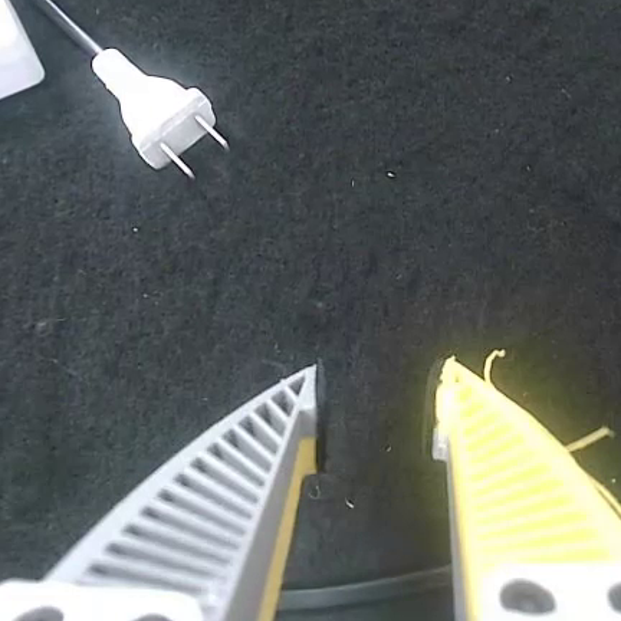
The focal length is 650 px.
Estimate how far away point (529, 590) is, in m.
0.077
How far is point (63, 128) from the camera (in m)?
0.204
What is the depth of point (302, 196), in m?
0.196
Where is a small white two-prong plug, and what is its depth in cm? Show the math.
Location: (167, 115)
Opposite edges: (127, 126), (195, 89)
Apparent size = √((195 − 127)² + (126 − 89)²) = 77 px
Physical size ≈ 2.2 cm
Depth = focal length × physical size ÷ apparent size = 650 × 2.2 ÷ 77 = 18.6 cm
